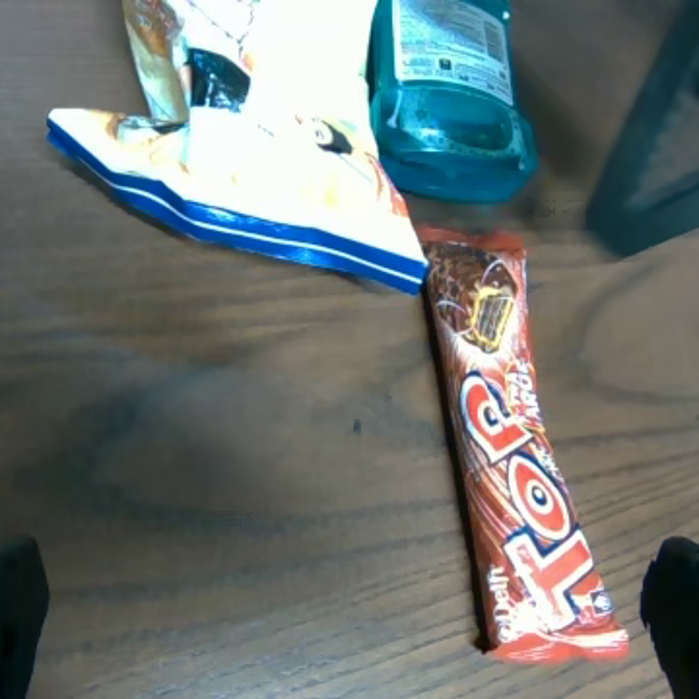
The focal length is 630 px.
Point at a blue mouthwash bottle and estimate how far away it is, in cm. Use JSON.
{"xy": [457, 146], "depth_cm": 26.4}
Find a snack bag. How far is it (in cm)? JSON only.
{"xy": [245, 166], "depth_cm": 21.6}
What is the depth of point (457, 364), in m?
0.248
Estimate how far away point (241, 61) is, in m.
0.240
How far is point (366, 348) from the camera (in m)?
0.252
